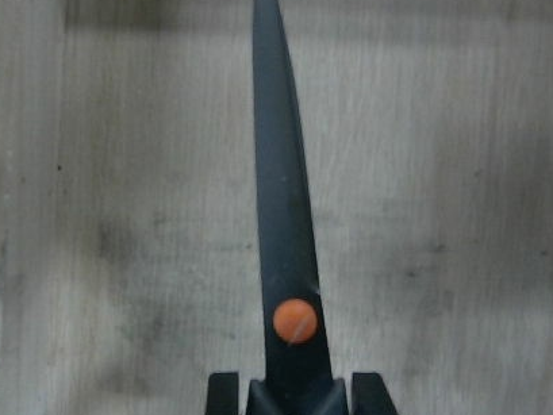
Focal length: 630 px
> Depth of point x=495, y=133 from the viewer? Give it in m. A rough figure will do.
Roughly 0.20 m from the viewpoint.
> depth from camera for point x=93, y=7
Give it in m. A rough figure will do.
0.20 m from the camera.
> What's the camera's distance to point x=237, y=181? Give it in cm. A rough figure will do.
Somewhere near 20 cm.
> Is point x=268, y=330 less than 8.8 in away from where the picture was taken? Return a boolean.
True
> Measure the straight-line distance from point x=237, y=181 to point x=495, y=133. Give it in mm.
83 mm or so.
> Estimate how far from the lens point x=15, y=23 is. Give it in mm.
Roughly 160 mm from the viewpoint.
